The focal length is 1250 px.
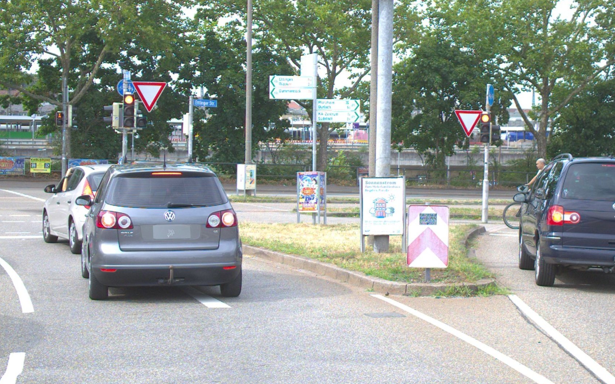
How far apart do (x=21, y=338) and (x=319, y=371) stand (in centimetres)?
313

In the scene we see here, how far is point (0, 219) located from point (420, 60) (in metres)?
34.2

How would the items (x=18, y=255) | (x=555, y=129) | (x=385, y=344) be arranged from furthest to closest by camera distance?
1. (x=555, y=129)
2. (x=18, y=255)
3. (x=385, y=344)

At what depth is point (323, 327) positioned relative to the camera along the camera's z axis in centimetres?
1212

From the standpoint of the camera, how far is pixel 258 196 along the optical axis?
143ft

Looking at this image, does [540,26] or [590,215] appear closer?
[590,215]

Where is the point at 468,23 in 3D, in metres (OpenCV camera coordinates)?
(7.61, -7.95, 59.00)

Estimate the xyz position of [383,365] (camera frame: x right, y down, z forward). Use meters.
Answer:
(0.61, 1.39, 10.01)

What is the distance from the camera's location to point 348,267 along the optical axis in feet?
56.4

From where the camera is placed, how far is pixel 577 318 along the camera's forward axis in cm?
1335

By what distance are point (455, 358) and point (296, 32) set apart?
43.5 m

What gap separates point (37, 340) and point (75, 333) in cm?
60

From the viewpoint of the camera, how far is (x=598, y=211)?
15459 millimetres

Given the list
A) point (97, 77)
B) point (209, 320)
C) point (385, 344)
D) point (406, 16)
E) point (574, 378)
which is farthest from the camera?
point (406, 16)

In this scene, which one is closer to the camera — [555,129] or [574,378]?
[574,378]

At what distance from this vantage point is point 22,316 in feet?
42.3

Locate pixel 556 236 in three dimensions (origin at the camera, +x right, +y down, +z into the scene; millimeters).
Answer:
(3153, 564, 15743)

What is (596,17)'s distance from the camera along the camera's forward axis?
60.5m

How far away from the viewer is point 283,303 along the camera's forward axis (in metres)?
14.1

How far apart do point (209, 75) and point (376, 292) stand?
41.1 meters

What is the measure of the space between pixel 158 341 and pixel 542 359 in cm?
342

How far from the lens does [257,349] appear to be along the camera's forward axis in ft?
35.0

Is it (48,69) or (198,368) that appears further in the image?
(48,69)
